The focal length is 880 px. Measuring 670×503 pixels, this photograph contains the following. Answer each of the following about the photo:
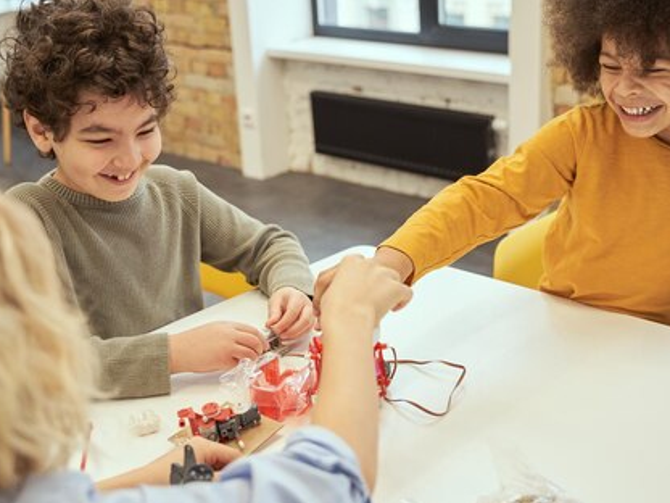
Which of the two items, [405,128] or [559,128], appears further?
[405,128]

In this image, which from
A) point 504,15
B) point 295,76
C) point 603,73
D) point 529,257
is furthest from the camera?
point 295,76

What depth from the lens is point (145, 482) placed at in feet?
3.44

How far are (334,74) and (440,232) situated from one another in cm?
306

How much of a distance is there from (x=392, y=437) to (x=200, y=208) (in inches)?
28.5

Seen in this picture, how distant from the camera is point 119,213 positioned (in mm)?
1588

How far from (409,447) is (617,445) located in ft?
0.88

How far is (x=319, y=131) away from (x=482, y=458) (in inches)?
141

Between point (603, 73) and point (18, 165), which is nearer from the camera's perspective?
point (603, 73)

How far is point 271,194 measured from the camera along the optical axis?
446 centimetres

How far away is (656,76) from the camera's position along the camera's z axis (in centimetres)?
147

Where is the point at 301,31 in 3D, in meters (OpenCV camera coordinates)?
(-0.17, -1.17, 4.67)

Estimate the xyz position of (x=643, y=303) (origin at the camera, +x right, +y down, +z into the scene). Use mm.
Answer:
(569, 97, 1610)

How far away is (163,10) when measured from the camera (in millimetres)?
4975

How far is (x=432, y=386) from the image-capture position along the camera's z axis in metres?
1.30

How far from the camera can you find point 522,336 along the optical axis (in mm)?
1424

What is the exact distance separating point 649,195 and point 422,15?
9.15 feet

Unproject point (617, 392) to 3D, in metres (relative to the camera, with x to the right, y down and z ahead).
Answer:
(0.40, 0.20, 1.25)

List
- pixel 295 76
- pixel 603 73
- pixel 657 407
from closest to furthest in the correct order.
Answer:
pixel 657 407 < pixel 603 73 < pixel 295 76

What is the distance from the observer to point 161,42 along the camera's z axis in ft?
5.24

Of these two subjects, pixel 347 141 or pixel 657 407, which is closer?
pixel 657 407

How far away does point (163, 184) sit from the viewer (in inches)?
66.3

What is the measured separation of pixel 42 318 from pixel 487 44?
3.57 m
